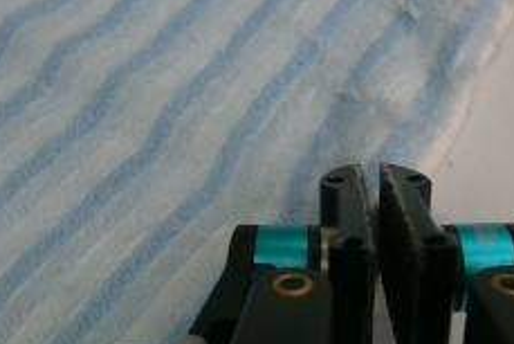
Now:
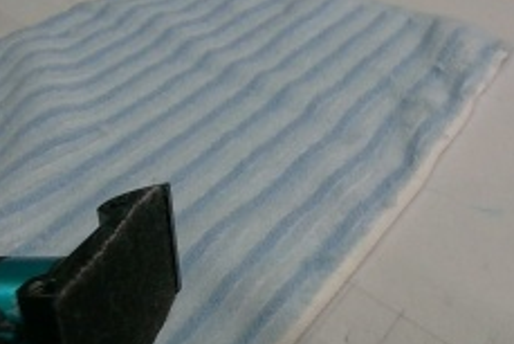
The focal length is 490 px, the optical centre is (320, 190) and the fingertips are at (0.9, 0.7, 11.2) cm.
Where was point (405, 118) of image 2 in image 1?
[343, 138]
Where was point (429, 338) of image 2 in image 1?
out of view
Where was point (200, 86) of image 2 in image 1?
out of view
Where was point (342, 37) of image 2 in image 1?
out of view
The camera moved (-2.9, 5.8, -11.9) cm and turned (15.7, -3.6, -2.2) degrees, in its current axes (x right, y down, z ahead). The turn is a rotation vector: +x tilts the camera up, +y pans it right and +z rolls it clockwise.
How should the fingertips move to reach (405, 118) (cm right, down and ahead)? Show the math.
In image 1: (343, 138)
Lens distortion: small
Corrected for the turn = (343, 138) rotated by (-15.7, 3.6, 2.2) degrees = (374, 275)
Parallax in y = 275 - 118 = 157 px
Pixels from centre = 275 - 190 = 85 px
Depth = (focal length × move down - pixels from centre × move ahead) / parallax = (490 × 5.8 - 85 × (-11.9)) / 157 = (2842 - (-1011.5)) / 157 = 3853.5 / 157 = 24.5 cm
Right of the camera = (x - centre x) × depth / focal length = (405 - 320) × 24.5 / 490 = 4.2 cm
Down from the camera = (y - centre y) × depth / focal length = (118 - 190) × 24.5 / 490 = -3.6 cm
Offset = (right, down, depth) - fingertips = (4.2, -3.6, 24.5) - (0.9, 0.7, 11.2) = (3.3, -4.3, 13.3) cm
Between the fingers? no
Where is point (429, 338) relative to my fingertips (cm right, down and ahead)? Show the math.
In image 1: out of view, so can't triangulate
Depth by eye ≈ 16.1 cm
Right of the camera = (x - centre x) × depth / focal length = (429 - 320) × 16.1 / 490 = 3.6 cm
Down from the camera = (y - centre y) × depth / focal length = (338 - 190) × 16.1 / 490 = 4.9 cm
Offset = (right, down, depth) - fingertips = (3.6, 4.9, 16.1) - (0.9, 0.7, 11.2) = (2.7, 4.2, 4.9) cm
Between the fingers? no
